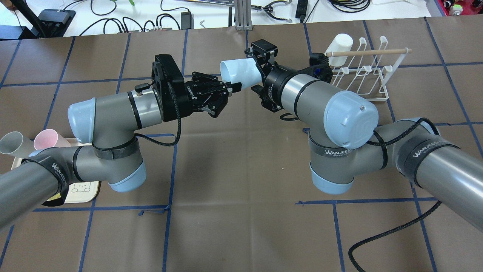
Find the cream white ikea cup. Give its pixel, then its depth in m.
(342, 42), 0.817 m
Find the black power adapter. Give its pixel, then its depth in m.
(301, 7), 1.191 m
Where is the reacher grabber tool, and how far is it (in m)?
(268, 7), 1.210 m
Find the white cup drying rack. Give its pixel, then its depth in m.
(381, 80), 0.923 m
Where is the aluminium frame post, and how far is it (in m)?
(243, 22), 1.036 m
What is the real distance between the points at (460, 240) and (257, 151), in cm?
60.9
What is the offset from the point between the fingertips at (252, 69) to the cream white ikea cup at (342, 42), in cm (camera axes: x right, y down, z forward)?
28.6, -13.3, 19.6
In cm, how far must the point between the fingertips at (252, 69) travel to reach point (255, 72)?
2.1
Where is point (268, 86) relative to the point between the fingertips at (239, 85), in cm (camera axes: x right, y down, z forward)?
5.7, 1.9, -9.4
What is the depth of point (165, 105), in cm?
50.1
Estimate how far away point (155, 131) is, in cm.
90.5
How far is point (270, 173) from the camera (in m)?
0.825
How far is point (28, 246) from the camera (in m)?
0.773
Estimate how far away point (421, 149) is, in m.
0.395
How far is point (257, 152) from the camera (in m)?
0.855
